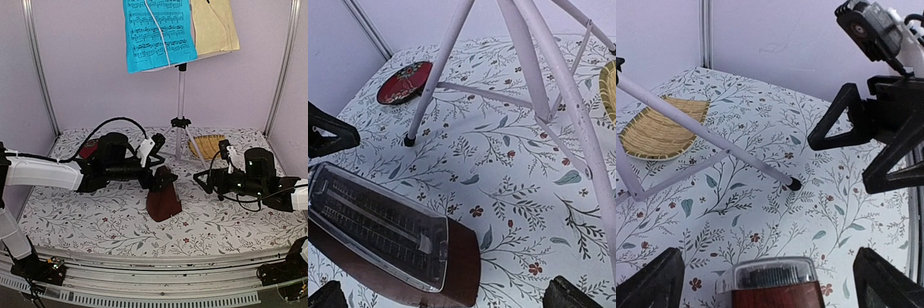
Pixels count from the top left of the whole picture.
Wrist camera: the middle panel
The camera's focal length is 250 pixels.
* **tool tip to the metronome @ 381,234 along axis:** 2.9 inches
* **the metronome @ 381,234 left/right of gripper:** left
